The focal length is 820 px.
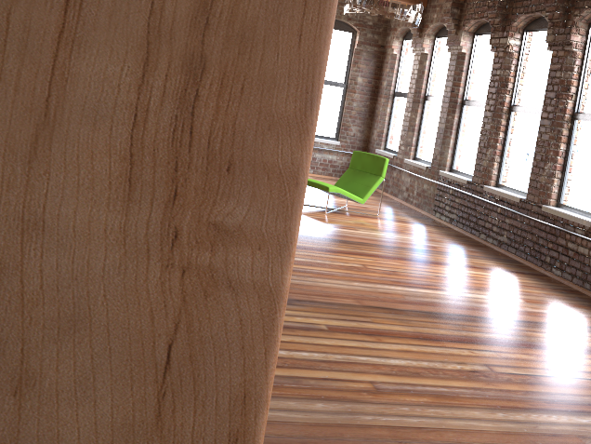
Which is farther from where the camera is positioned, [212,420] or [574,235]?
[574,235]

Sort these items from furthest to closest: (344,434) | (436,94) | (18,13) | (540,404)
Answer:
(436,94), (540,404), (344,434), (18,13)

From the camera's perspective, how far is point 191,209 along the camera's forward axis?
2.17 ft

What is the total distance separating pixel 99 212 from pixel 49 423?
0.17 meters

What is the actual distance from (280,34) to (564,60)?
341 inches

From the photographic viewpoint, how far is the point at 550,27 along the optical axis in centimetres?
882

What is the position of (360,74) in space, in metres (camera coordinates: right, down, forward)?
(1.16, -2.64, 14.66)

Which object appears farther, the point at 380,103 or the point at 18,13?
the point at 380,103

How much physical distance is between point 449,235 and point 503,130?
1.47 meters

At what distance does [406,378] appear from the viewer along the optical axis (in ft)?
15.1

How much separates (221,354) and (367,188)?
398 inches

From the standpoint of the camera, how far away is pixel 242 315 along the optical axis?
69cm

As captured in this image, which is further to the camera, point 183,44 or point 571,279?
point 571,279

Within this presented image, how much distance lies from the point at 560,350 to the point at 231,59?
546 centimetres

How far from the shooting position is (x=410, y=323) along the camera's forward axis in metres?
5.76

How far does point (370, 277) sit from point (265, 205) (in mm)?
6417

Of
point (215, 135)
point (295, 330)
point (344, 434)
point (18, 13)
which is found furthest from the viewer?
point (295, 330)

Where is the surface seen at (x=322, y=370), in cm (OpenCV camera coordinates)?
(15, 79, 452)

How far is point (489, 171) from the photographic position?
33.5 ft

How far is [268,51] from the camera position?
65 centimetres

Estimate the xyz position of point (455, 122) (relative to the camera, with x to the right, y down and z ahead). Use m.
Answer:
(2.28, -1.41, 11.51)

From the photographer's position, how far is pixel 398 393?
14.3ft

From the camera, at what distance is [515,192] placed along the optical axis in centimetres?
971
